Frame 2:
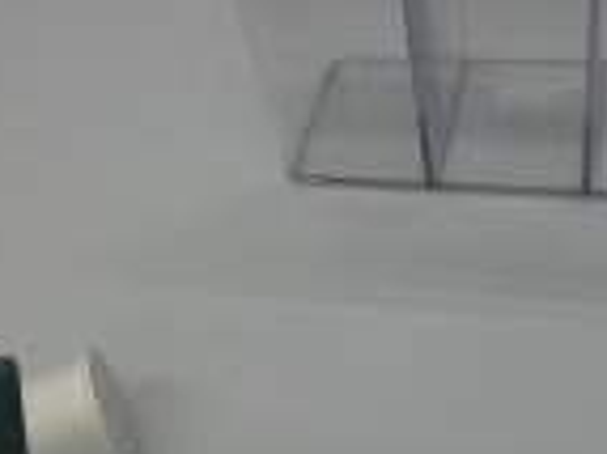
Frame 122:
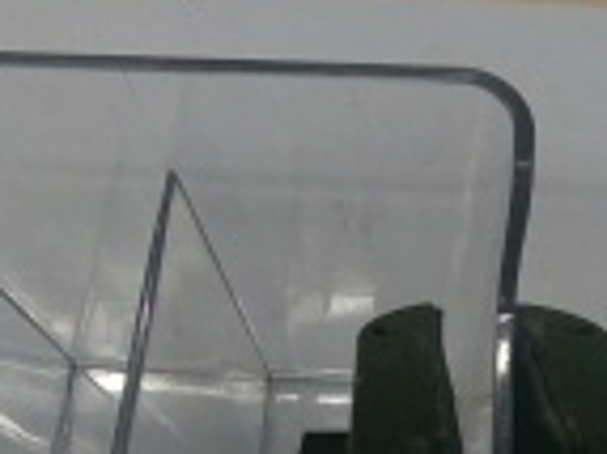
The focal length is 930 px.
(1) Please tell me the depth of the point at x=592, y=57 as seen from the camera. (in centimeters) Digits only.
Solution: 22
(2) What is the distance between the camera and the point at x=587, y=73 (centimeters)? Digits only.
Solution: 22
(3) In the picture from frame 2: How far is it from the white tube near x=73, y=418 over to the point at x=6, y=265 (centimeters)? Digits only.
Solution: 9
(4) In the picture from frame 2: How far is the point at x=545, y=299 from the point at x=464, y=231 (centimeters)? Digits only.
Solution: 3
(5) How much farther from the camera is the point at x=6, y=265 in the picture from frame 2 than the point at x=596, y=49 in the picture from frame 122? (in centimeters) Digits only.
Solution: 4
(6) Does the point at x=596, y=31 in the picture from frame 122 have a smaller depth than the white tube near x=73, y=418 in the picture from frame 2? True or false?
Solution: False
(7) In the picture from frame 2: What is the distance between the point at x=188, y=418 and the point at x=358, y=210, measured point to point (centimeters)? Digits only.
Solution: 7
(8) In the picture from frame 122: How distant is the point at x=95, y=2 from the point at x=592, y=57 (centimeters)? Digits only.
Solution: 12
